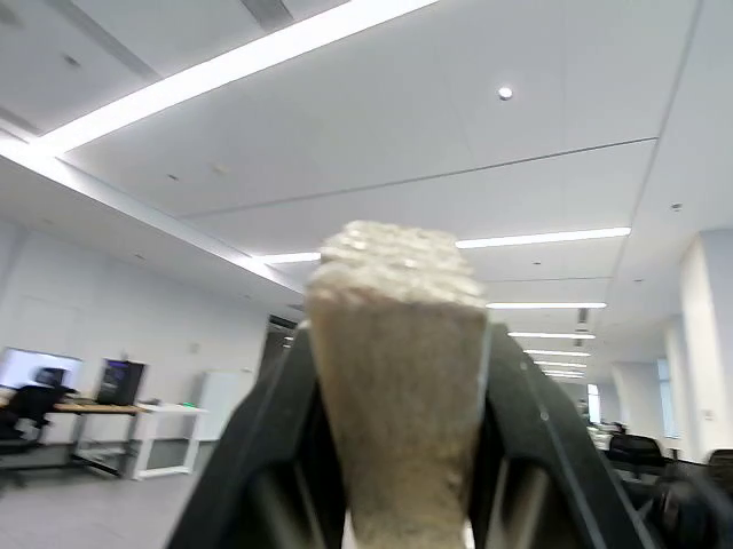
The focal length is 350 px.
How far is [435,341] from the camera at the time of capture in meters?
0.055

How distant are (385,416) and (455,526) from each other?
0.028 m

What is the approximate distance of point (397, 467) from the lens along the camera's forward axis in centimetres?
6.1

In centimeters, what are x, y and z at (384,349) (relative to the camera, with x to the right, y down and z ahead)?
(0.1, 0.9, 5.5)

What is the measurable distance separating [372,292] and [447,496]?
4.0 centimetres

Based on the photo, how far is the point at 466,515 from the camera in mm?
64

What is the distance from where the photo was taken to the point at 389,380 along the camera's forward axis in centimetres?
5.6

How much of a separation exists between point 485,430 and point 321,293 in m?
0.035

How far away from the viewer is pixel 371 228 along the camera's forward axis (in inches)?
2.77

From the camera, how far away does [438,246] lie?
6.8cm

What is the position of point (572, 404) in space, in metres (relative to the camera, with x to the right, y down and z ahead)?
(0.033, 0.019, 0.059)

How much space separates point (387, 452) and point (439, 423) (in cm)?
1.1

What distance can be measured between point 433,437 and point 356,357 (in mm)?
19

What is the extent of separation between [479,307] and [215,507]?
4.8 cm

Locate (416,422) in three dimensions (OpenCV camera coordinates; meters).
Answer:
(0.006, 0.022, 0.058)

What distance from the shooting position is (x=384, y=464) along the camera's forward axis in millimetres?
61

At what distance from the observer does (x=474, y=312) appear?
5.4 centimetres

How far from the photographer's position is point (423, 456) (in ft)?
0.196
